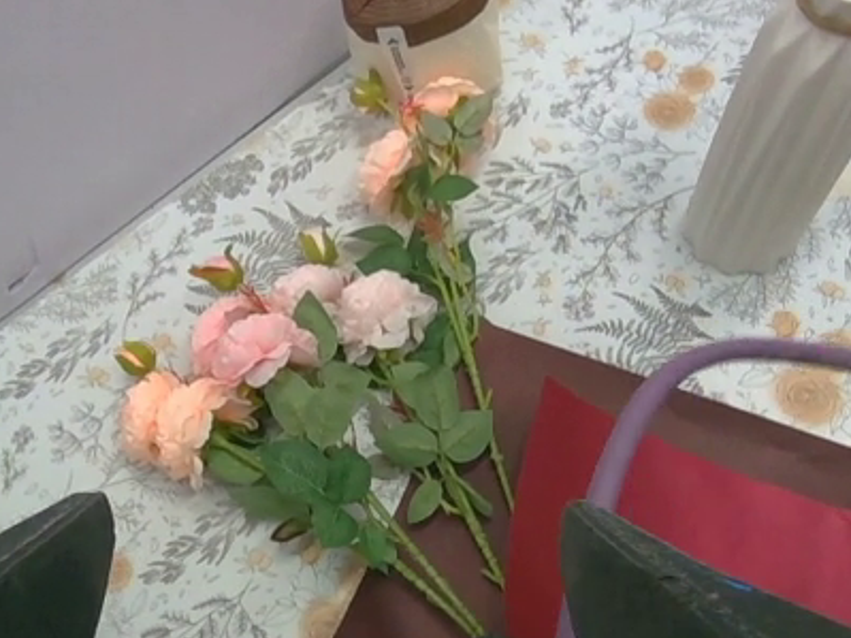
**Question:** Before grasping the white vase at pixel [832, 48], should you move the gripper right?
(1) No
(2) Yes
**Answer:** 2

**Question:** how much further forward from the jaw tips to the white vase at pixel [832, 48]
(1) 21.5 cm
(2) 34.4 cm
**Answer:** 2

